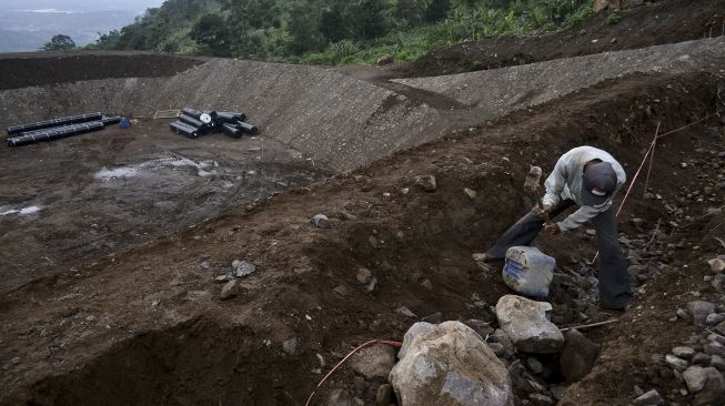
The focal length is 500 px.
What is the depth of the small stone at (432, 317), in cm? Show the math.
Endpoints: (421, 321), (442, 313)
Actual size ≈ 22.2 cm
Size in the image = √((442 - 421)² + (321 - 313)²) = 22 px
Depth = focal length × actual size / size in the image = 500 × 22.2 / 22 = 504.5 cm
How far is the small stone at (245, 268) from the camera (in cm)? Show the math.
Endpoints: (232, 268), (256, 268)
Actual size ≈ 24.0 cm
Size in the image = 256 - 232 = 24 px
Depth = focal length × actual size / size in the image = 500 × 24.0 / 24 = 500.0 cm
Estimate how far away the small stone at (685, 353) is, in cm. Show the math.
Endpoints: (671, 350), (695, 353)
Actual size ≈ 16.4 cm
Size in the image = √((695 - 671)² + (353 - 350)²) = 24 px
Depth = focal length × actual size / size in the image = 500 × 16.4 / 24 = 341.7 cm
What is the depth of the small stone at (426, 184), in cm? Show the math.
Endpoints: (414, 183), (436, 183)
Actual size ≈ 29.4 cm
Size in the image = 436 - 414 = 22 px
Depth = focal length × actual size / size in the image = 500 × 29.4 / 22 = 668.2 cm
